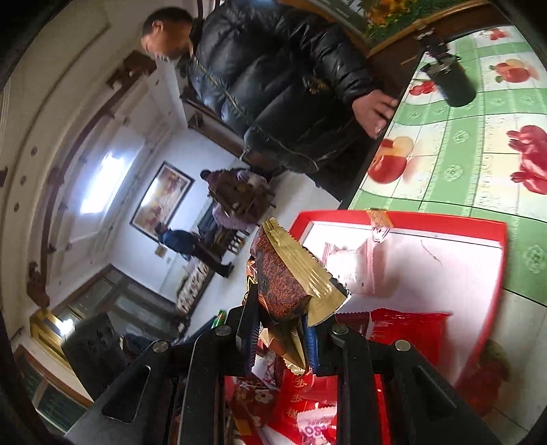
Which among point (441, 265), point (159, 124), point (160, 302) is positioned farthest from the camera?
point (160, 302)

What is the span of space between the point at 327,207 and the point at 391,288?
1850 mm

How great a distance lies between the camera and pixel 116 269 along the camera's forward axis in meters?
4.08

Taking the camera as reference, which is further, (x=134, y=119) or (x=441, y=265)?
(x=134, y=119)

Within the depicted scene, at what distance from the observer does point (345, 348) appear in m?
0.07

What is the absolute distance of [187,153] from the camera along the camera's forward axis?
4474 mm

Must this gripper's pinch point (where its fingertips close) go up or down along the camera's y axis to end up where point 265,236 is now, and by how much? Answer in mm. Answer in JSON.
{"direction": "up", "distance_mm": 36}

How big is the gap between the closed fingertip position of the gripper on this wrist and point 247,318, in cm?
4.6

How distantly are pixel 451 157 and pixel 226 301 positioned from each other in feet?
9.93

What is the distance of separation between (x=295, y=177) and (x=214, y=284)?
8.121 ft

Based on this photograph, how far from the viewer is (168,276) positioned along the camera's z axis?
178.40 inches

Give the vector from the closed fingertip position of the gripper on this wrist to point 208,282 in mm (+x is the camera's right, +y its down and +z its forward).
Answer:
(-1505, 955, 4096)

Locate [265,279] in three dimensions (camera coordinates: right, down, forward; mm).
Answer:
(-6, 21, 99)

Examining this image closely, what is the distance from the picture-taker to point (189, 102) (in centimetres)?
302.4

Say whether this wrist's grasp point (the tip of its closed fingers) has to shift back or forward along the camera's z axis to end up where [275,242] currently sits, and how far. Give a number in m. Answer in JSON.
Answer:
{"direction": "back", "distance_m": 0.022}

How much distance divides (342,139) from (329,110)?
87 millimetres

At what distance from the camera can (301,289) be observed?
0.09 metres

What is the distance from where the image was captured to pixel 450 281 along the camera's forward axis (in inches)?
4.22

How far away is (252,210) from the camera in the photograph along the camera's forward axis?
3250 millimetres

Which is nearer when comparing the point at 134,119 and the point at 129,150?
the point at 134,119

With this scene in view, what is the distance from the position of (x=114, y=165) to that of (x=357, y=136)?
412.4 cm

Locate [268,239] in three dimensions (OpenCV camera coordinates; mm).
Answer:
(-6, 2, 111)

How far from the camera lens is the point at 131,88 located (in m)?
1.47

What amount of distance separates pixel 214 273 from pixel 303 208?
2661mm

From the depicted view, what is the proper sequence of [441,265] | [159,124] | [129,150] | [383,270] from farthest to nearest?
[159,124] > [129,150] > [383,270] > [441,265]

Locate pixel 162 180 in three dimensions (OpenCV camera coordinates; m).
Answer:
(-2.815, -1.334, 4.399)

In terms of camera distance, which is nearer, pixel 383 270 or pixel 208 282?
pixel 383 270
